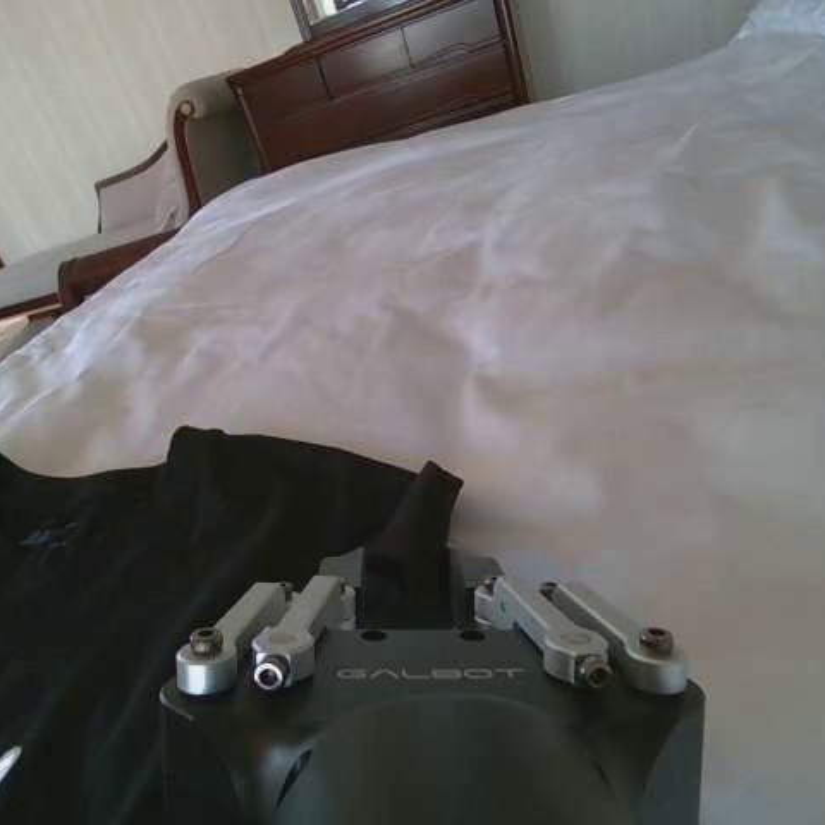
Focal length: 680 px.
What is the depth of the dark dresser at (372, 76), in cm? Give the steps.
True span ≈ 111.7 cm
Opposite edges: (245, 110), (516, 39)
Apparent span = √((516 - 245)² + (110 - 39)²) = 280 px
Depth = focal length · true span / apparent span = 680 · 111.7 / 280 = 271.3 cm
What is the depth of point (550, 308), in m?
0.432
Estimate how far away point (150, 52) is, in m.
3.227
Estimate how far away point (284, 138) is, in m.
2.822
